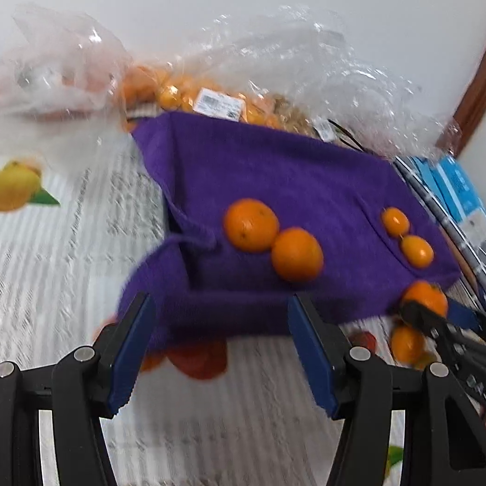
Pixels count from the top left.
Not the length, the width: how wide is the orange located at <250, 222> in cm?
4.0
Quick check: how far is the purple towel located at <307, 197> from the orange located at <250, 222> in cm?
11.8
When you look at this picture and think about how far things are from the camera, which would you say is nearer, the purple towel located at <307, 197> or the orange located at <250, 222>?
orange
